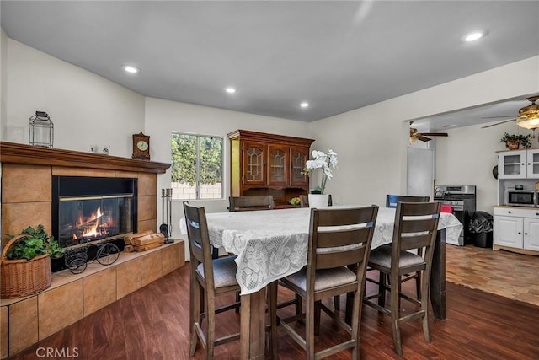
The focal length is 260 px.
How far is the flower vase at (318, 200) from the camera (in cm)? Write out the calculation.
Opposite edges: (308, 199), (329, 199)
Physical size: about 19.0 cm
Size in the image = 329 - 308 = 21 px
Depth = focal length * physical size / size in the image = 260 * 19.0 / 21 = 235.2 cm
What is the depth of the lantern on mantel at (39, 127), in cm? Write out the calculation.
Opposite edges: (41, 111), (41, 146)
Physical size: about 33.9 cm
Size in the image = 146 - 111 = 35 px
Depth = focal length * physical size / size in the image = 260 * 33.9 / 35 = 251.8 cm
